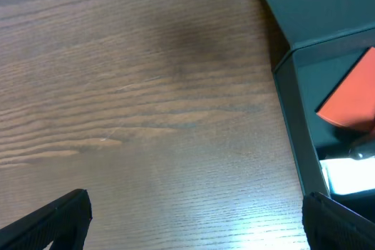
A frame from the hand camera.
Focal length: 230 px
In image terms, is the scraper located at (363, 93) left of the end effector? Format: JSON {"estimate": false}
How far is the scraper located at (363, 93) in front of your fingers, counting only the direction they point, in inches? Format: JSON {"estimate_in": 7}
